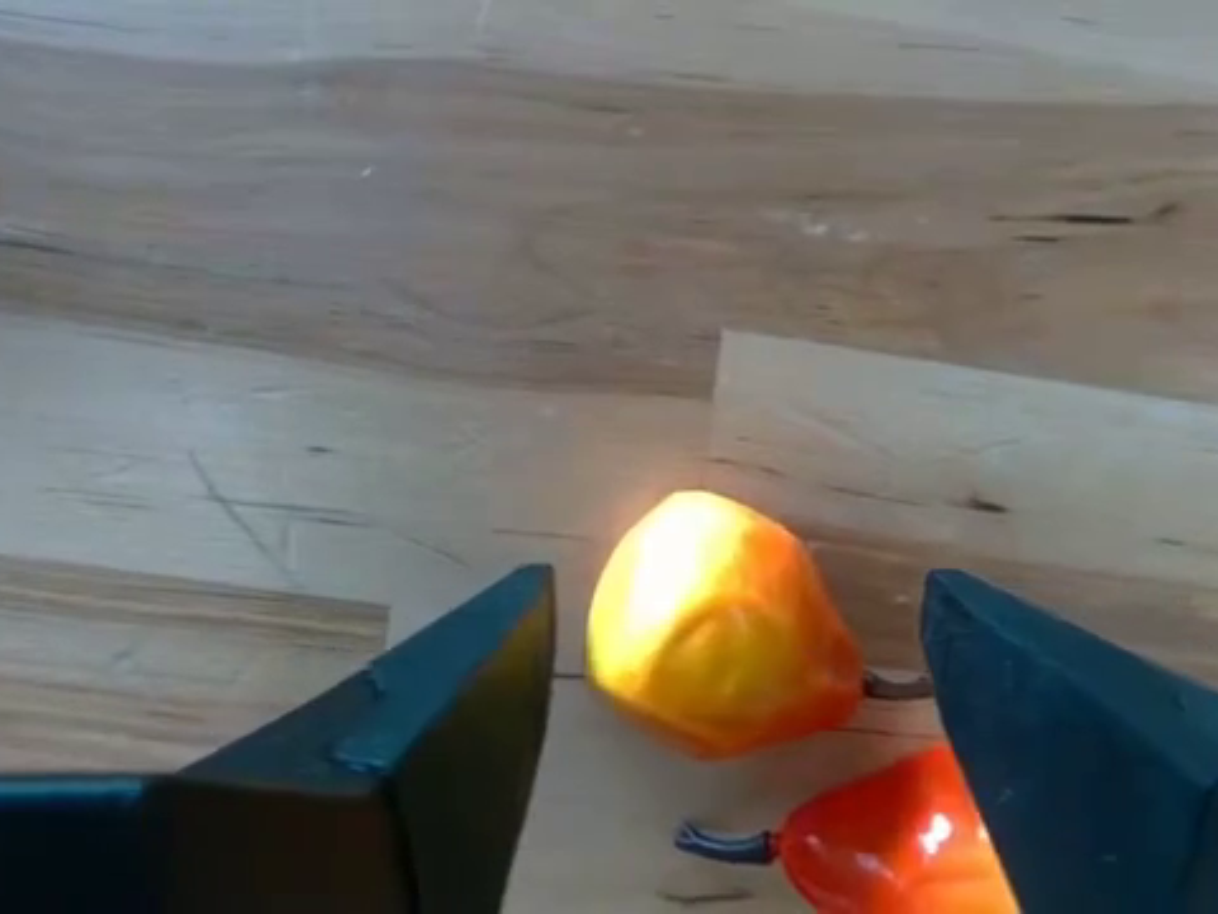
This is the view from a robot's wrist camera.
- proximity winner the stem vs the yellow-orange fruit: The yellow-orange fruit.
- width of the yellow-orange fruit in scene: 1.4in.
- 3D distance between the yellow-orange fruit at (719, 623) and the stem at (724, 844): 1.9in.
